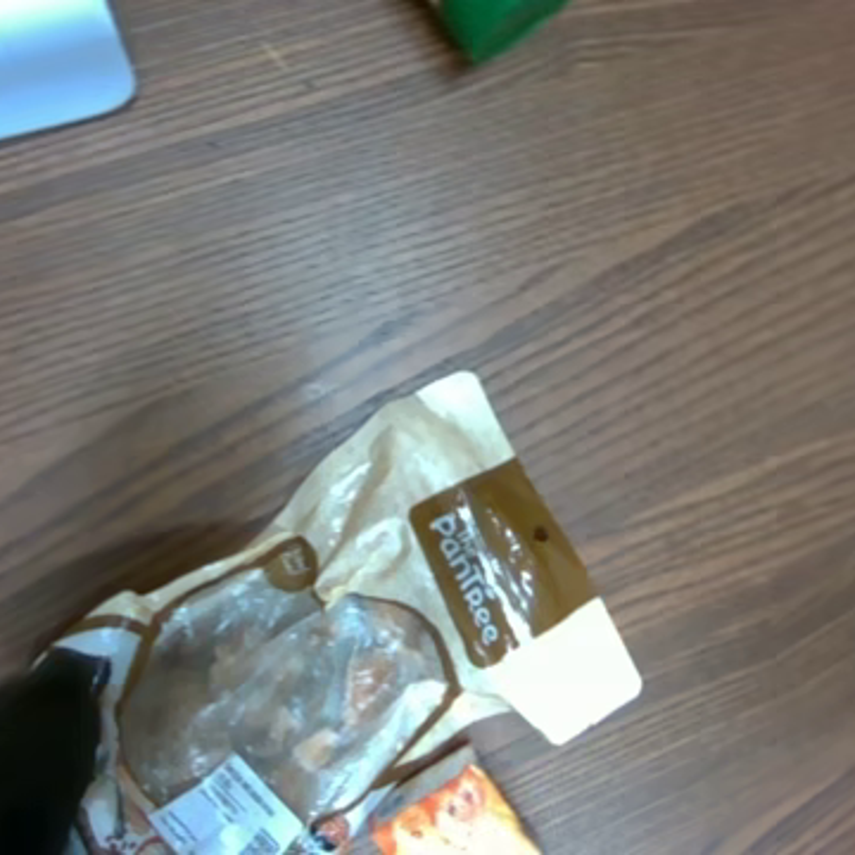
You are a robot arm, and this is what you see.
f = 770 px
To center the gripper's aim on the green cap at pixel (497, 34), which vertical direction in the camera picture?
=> up
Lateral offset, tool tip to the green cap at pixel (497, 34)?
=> 0.9 centimeters to the right
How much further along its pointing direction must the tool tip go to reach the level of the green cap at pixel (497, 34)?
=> 28.5 centimeters
